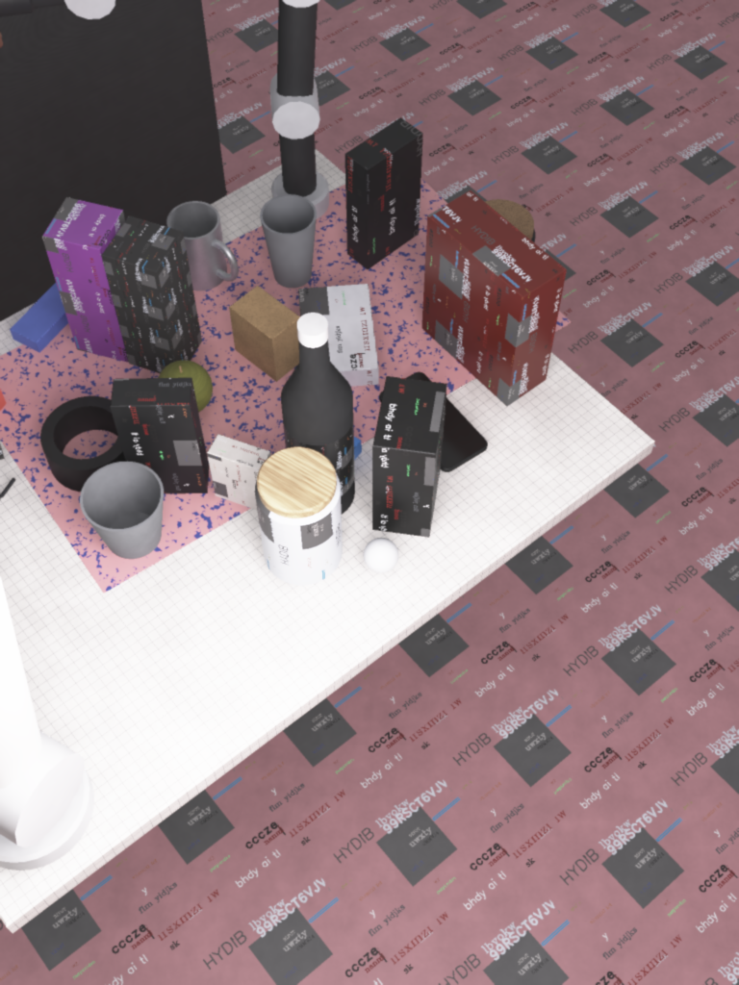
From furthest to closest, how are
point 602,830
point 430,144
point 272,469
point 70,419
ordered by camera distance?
point 430,144
point 602,830
point 70,419
point 272,469

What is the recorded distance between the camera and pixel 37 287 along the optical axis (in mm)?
2024

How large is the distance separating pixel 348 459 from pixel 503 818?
78.7 cm

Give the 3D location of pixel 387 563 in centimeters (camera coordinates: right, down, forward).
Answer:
(2.0, 7.8, 139.5)

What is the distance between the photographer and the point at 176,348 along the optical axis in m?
1.532

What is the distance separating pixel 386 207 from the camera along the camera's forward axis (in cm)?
160.5

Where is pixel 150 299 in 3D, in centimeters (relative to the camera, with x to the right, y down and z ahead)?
(-25.2, -22.2, 145.4)

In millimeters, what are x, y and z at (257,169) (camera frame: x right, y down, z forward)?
(-239, -688, 2687)

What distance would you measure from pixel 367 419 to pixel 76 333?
14.89 inches

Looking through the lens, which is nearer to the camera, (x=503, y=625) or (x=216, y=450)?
(x=216, y=450)

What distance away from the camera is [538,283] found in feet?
4.564

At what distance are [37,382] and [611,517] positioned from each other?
107.2 cm

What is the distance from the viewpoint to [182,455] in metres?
1.412

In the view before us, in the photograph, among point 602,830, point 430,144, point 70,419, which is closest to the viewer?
point 70,419

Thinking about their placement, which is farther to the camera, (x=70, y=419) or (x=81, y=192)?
(x=81, y=192)

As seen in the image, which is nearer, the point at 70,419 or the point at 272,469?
the point at 272,469

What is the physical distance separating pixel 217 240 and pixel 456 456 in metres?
0.411

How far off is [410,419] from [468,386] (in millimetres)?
256

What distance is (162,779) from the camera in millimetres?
1291

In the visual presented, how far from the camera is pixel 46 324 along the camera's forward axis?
5.226 ft

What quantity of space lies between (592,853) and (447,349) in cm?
81.6

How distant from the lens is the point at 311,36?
1.490m

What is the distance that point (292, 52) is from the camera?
4.926 ft
